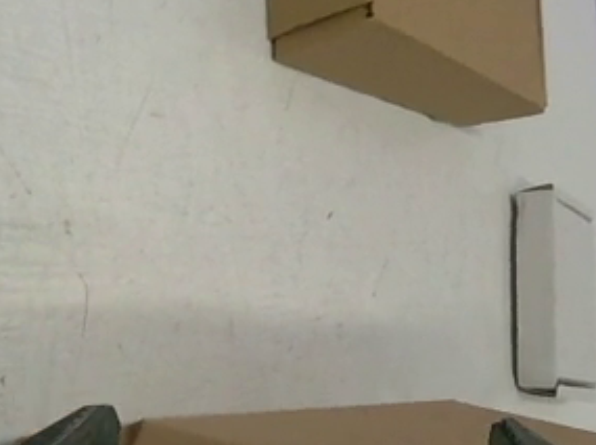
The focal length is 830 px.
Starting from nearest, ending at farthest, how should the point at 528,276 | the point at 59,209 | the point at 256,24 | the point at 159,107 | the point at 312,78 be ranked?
the point at 59,209 → the point at 159,107 → the point at 256,24 → the point at 312,78 → the point at 528,276

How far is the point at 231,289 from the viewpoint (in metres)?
0.321

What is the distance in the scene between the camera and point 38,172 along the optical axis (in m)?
0.262

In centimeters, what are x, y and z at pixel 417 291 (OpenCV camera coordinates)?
(6.3, 3.7, 43.1)

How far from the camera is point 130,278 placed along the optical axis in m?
0.283

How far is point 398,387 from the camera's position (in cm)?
40.3

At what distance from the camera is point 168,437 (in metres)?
0.199

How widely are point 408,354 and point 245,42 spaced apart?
172 mm

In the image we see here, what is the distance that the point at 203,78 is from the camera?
0.328m

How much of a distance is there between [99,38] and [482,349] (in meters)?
0.291

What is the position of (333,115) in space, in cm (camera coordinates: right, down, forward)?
(1.7, -4.9, 39.4)

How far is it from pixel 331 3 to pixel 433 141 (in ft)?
0.485

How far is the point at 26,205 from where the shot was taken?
25.6 cm

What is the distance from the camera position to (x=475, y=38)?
0.404 meters

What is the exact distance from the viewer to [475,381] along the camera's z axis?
46.8cm

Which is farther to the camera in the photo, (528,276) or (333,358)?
(528,276)

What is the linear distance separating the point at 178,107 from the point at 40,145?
0.212 feet

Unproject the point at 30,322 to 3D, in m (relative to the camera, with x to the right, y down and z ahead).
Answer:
(-0.081, 0.031, 0.250)

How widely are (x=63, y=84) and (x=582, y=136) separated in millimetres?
492

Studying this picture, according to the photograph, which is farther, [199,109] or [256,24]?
[256,24]

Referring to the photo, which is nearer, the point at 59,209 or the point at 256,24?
the point at 59,209

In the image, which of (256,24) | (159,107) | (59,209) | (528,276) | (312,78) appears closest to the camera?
(59,209)

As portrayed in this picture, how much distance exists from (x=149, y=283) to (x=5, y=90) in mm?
77
